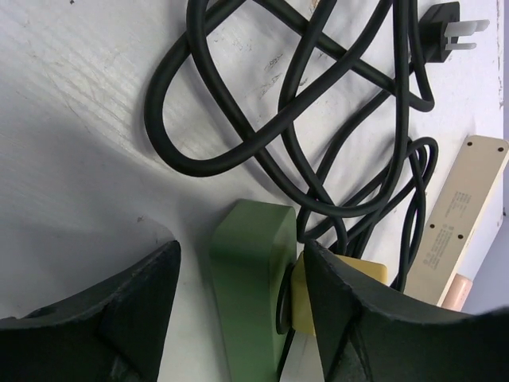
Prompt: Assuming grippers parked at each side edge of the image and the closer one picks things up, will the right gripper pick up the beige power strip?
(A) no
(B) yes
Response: (B) yes

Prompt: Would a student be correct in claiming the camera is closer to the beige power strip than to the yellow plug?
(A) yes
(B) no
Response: (B) no

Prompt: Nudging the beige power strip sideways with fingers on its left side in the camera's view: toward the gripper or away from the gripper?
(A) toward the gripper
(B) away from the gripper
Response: (B) away from the gripper

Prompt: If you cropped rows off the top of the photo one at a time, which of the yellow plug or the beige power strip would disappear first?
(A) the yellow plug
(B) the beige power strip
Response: (B) the beige power strip

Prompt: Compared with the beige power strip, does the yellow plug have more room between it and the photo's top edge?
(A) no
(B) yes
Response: (B) yes

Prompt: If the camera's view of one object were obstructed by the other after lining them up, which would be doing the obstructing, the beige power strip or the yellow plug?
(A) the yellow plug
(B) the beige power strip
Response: (A) the yellow plug

